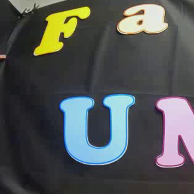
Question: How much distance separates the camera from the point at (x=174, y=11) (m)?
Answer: around 0.850 m

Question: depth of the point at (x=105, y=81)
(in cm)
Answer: around 86.8 cm

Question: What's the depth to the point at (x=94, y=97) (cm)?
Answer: around 87.2 cm

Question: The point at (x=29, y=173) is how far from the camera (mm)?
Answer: around 953 mm

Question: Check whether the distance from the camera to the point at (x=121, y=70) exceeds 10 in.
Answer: yes

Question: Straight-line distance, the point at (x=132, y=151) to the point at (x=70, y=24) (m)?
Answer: around 0.787 m

